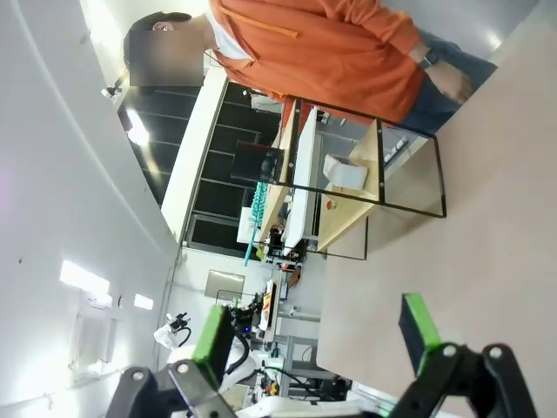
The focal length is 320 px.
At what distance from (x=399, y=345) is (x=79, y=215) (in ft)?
8.375

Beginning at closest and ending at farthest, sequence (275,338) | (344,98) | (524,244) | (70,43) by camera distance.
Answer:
(524,244), (344,98), (70,43), (275,338)

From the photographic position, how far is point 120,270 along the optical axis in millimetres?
3229

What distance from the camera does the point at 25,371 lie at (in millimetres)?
1591

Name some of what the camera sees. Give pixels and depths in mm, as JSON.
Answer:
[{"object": "shelf", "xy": [348, 214], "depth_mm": 721}]

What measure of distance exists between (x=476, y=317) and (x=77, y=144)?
8.581 feet

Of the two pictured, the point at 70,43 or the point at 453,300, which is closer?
the point at 453,300

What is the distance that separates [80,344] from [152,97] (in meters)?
3.854

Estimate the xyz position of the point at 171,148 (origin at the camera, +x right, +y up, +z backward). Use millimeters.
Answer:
(-1549, 1081, -4633)

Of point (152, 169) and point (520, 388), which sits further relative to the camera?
point (152, 169)

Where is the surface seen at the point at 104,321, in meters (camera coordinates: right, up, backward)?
(-1.779, -1.090, -2.924)

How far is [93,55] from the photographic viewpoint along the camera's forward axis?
76.67 inches

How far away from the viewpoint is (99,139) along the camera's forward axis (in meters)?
2.430

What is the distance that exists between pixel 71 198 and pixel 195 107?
3059mm

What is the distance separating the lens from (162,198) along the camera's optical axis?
4584 mm

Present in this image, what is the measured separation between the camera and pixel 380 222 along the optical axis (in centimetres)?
94.5

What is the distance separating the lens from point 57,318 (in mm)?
2060

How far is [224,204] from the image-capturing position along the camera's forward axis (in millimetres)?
4827
